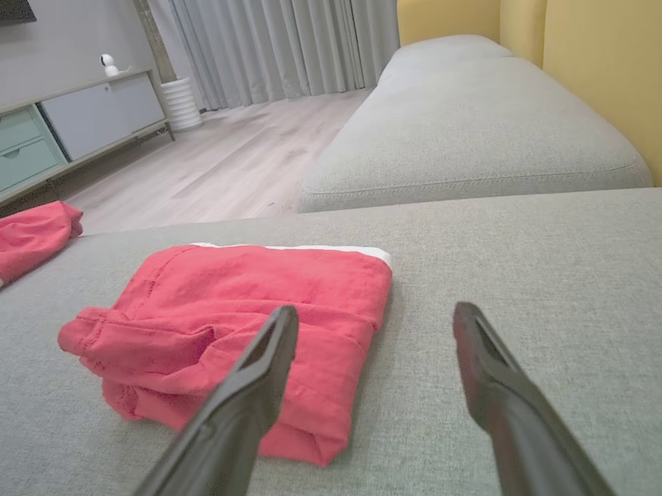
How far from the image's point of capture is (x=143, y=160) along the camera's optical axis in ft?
8.959

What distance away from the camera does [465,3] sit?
237.6 centimetres

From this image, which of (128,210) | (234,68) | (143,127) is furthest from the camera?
(234,68)

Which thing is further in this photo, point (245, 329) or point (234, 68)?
point (234, 68)

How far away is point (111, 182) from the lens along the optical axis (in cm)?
235.8

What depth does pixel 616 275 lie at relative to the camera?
24.6cm

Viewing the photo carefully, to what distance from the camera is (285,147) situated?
7.519 ft

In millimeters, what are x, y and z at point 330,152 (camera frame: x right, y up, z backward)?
(1, 178, -751)

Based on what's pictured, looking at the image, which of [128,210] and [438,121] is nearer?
[438,121]

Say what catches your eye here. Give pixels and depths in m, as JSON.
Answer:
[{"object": "cabinet", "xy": [8, 141], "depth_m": 1.968}]

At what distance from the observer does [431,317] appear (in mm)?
245

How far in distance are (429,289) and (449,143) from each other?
42.5 centimetres

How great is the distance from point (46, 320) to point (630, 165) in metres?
0.713

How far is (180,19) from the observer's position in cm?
371.3

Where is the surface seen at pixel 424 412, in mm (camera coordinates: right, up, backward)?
(48, -85, -190)

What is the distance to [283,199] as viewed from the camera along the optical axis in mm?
1595

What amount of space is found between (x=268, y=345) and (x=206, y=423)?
0.084 feet

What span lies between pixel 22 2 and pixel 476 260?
307.1cm
